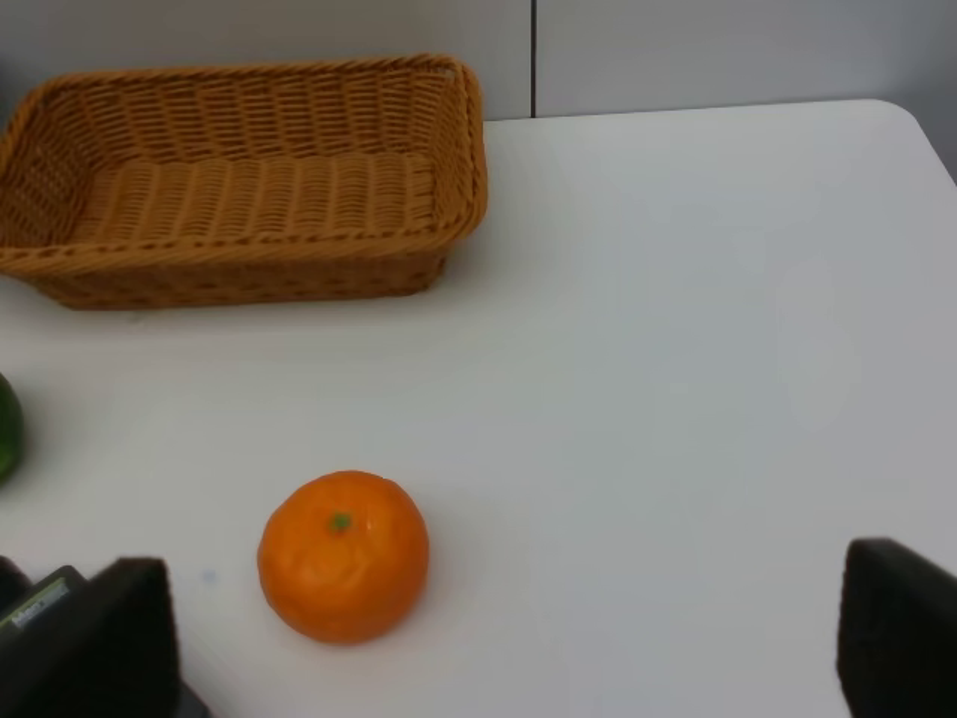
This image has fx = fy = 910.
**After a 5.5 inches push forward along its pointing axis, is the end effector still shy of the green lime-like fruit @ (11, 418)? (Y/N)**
Y.

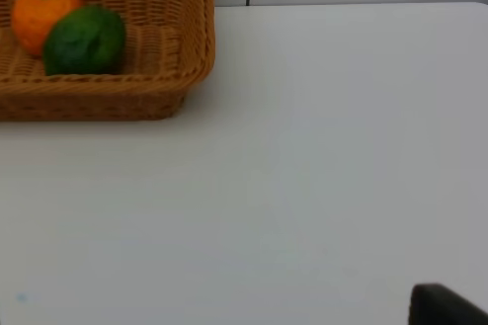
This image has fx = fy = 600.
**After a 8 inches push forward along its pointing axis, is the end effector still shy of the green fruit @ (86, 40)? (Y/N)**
Y.

